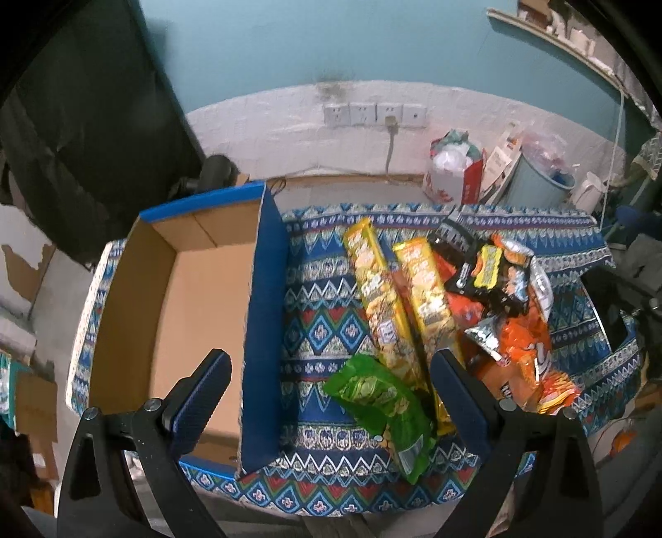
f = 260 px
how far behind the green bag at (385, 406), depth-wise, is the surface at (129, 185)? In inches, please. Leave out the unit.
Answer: 12.6
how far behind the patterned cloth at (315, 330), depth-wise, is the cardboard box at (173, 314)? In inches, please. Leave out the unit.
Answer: 1.9
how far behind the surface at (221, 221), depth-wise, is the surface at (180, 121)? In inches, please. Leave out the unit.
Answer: 12.9
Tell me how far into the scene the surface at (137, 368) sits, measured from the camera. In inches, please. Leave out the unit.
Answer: 10.6
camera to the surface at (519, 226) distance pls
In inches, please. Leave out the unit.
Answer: 13.0
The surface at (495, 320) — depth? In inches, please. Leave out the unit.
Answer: 9.0
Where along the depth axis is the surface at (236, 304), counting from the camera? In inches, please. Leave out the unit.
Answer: 13.2
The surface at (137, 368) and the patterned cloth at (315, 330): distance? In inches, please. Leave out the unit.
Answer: 10.5
